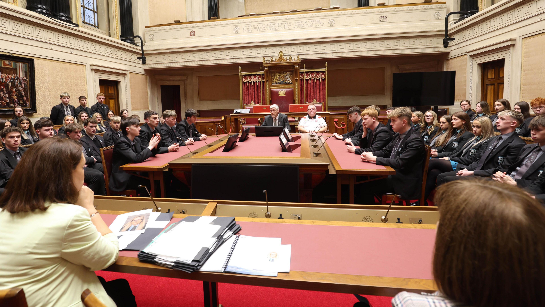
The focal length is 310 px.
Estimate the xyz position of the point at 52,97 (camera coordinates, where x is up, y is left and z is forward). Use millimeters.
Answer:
(1250, 4870, 6914)

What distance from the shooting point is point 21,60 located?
6.05 meters

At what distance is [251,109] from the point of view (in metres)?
8.66

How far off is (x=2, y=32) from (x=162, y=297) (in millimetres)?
6408

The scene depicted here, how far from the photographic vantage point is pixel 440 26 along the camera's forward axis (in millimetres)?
8602

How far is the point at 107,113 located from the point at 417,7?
8.57m

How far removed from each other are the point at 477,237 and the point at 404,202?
10.3 feet

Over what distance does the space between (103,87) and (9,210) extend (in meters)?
9.14

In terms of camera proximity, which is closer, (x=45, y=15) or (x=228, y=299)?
(x=228, y=299)

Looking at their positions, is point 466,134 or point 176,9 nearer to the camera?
point 466,134

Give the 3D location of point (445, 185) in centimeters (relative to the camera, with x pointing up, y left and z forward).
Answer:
(-8, -41, 75)

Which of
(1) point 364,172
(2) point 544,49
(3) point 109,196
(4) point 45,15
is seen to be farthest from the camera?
(4) point 45,15

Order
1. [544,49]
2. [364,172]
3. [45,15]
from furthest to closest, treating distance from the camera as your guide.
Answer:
[45,15] > [544,49] > [364,172]

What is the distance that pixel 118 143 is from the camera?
10.7 feet

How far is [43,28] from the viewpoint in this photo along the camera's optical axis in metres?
6.55

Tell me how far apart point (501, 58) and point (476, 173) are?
4989mm

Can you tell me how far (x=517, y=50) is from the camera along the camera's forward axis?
19.5 ft

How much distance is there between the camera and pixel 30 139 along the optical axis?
450cm

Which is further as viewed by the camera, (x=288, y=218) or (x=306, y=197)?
(x=306, y=197)

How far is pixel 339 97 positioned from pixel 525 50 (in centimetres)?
592

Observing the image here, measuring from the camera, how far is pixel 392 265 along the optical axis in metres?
1.11

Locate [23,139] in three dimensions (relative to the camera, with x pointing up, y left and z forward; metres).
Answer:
(0.20, 3.50, 4.38)

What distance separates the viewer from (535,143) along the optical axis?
2.99m
